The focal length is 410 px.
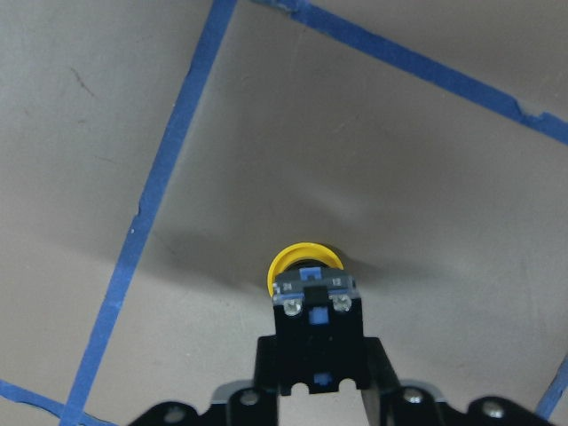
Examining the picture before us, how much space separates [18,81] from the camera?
200 millimetres

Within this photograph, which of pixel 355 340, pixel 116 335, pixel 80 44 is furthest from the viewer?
pixel 116 335

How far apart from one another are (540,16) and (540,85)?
3.2 cm

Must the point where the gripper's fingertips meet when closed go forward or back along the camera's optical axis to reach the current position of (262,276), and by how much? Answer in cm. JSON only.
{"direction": "forward", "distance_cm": 5.5}

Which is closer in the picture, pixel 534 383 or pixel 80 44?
pixel 80 44

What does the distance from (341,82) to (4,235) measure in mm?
189

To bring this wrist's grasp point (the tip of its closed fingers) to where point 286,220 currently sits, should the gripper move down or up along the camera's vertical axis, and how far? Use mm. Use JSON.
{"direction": "up", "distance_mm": 54}

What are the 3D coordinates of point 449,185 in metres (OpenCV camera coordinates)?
(0.082, -0.014, 0.206)

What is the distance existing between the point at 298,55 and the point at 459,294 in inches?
5.76

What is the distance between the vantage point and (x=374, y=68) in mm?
197

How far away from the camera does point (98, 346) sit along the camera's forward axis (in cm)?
22.2

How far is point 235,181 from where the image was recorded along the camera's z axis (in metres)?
0.207

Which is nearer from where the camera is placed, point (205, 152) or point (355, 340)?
point (355, 340)

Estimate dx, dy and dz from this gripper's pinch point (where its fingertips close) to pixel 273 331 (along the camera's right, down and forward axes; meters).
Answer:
(-0.019, 0.005, 0.060)

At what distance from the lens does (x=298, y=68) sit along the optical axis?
19.8cm

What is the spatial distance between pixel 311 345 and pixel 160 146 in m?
0.124

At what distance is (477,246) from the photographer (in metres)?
0.211

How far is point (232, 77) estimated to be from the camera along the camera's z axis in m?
0.199

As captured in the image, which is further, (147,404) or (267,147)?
(147,404)

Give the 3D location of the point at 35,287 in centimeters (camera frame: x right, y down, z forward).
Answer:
(-13.3, 3.8, 21.7)

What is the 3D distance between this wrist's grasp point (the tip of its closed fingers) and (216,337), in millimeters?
79

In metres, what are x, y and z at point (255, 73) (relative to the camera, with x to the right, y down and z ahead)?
(-0.015, -0.068, 0.198)

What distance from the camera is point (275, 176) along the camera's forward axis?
0.206 metres

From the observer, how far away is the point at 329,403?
0.227m

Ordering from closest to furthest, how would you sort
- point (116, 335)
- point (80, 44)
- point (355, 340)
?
point (355, 340) → point (80, 44) → point (116, 335)

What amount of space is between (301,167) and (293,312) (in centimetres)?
8.9

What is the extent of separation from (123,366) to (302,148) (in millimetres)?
152
